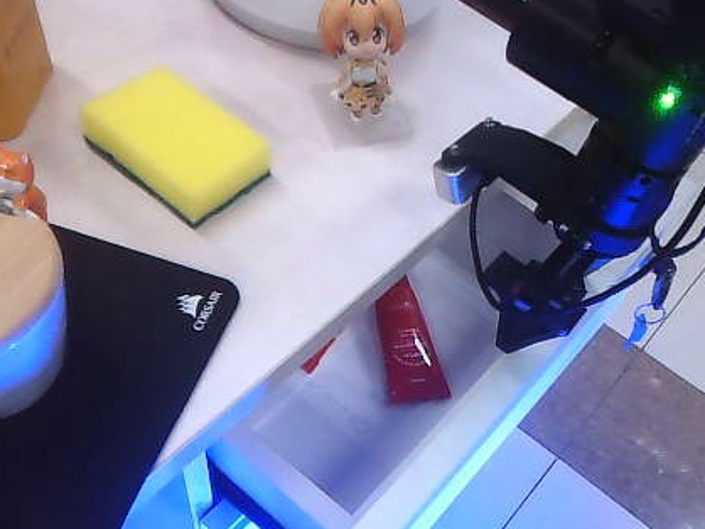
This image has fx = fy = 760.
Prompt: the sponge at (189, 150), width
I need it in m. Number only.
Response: 0.072

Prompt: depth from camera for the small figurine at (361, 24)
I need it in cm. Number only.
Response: 48.6

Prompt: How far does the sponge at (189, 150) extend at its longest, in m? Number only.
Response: 0.103

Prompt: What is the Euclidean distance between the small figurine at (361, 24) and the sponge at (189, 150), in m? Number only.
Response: 0.135

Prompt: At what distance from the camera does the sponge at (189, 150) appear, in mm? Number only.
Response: 472

